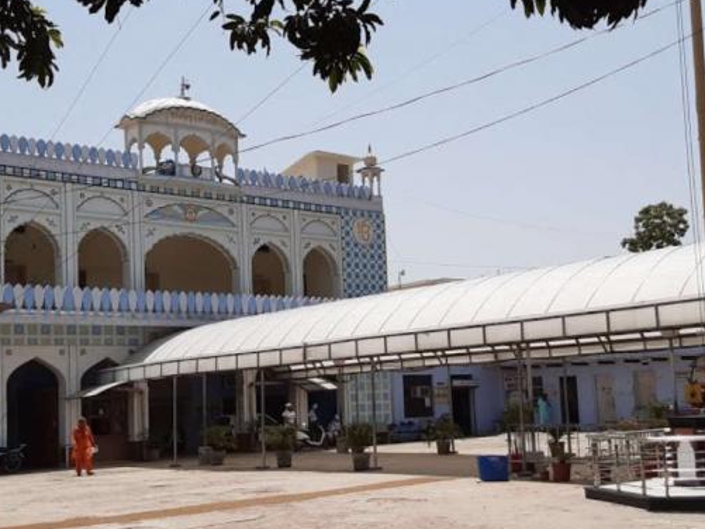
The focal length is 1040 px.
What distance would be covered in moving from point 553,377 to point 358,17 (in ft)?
115

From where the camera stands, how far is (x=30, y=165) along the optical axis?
28.7 meters

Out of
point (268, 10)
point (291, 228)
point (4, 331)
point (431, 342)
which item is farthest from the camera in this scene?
point (291, 228)

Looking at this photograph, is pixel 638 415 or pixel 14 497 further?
pixel 638 415

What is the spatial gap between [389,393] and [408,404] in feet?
4.19

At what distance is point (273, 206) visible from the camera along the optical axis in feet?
111

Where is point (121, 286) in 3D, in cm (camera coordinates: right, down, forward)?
(-755, 72, 3449)

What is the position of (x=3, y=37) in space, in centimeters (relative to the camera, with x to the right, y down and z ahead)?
(-158, -103, 481)

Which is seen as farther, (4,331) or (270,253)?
(270,253)

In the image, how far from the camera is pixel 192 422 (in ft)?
104

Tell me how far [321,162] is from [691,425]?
25.0m

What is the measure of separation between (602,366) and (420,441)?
723 cm

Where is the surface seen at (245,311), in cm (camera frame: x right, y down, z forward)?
(-328, 145, 3216)

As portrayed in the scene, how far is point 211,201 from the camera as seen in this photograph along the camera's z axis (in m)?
32.3

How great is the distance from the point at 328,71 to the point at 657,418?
64.6ft

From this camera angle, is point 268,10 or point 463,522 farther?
point 463,522

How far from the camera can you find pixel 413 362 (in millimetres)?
26324

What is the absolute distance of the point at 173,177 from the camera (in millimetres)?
31410

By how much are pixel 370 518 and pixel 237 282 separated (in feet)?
66.5

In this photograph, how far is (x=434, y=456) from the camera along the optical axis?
25.2 m

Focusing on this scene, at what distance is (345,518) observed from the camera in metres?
13.3

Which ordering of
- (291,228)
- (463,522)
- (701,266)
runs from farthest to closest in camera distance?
(291,228), (701,266), (463,522)

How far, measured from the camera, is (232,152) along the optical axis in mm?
33303
